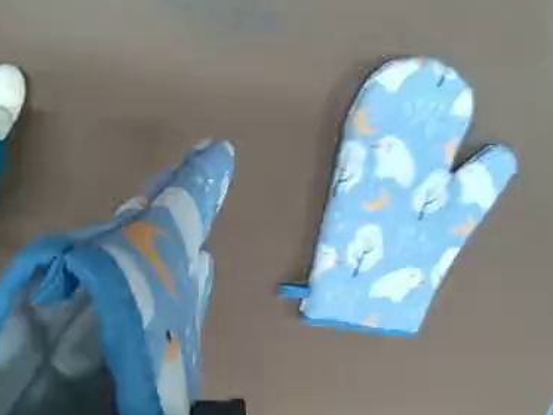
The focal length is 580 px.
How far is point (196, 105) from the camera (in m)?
0.481
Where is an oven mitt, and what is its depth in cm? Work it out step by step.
Location: (402, 214)
Endpoints: (318, 324), (466, 84)
Size in the image = √((466 − 318)² + (324 − 84)²) = 282 px
Real size ≈ 25.4 cm
Depth = focal length × real size / size in the image = 580 × 25.4 / 282 = 52.2 cm
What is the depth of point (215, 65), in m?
0.470
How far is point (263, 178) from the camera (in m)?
0.516
